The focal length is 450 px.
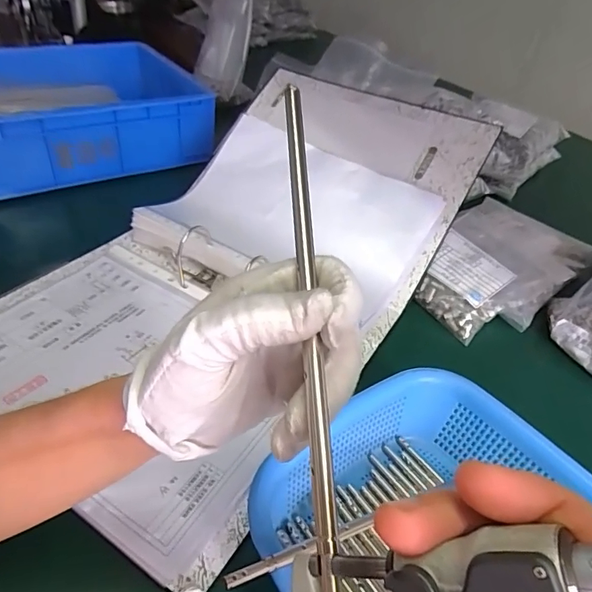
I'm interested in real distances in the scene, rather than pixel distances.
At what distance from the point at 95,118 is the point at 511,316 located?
1.858 ft

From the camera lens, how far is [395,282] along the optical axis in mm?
526

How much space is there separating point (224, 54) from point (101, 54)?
8.68 inches

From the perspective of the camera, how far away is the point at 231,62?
0.86 meters

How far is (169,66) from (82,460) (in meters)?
0.70

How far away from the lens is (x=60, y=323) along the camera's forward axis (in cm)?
43.6

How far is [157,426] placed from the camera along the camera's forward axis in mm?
187

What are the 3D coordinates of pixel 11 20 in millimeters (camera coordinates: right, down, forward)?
(-586, -565, 936)

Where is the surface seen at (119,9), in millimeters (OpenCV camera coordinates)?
(-433, -701, 1119)

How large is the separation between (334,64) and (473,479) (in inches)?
26.43

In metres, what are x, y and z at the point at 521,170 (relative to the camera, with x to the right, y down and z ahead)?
(0.356, -0.198, 0.724)

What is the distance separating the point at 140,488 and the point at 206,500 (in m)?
0.05

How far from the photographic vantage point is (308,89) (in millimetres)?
672

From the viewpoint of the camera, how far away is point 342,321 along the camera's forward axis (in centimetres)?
17.2

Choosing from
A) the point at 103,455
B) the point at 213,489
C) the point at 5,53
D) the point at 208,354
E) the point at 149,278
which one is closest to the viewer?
the point at 208,354

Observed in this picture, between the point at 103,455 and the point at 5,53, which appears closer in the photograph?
the point at 103,455

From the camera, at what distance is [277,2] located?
3.871 ft

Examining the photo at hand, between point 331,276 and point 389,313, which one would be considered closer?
point 331,276

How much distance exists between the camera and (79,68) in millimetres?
736

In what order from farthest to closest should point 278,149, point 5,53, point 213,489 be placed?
point 5,53, point 278,149, point 213,489

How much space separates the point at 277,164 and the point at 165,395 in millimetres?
484

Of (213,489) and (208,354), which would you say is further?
(213,489)

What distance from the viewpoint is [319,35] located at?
1.25 meters
